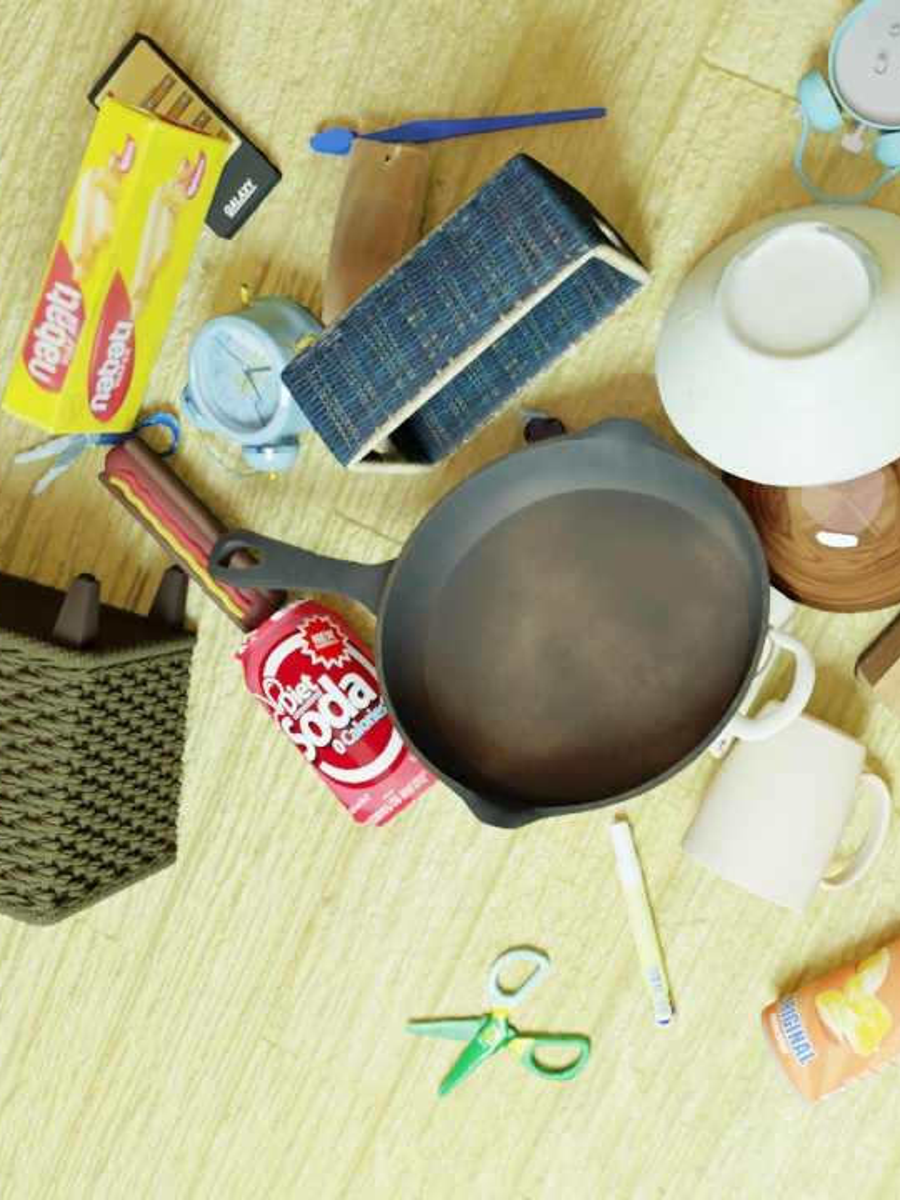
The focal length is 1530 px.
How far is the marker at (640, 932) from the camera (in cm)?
96.0
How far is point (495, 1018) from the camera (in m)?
0.99
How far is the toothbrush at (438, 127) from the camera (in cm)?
93.1
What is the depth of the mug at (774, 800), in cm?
89.6
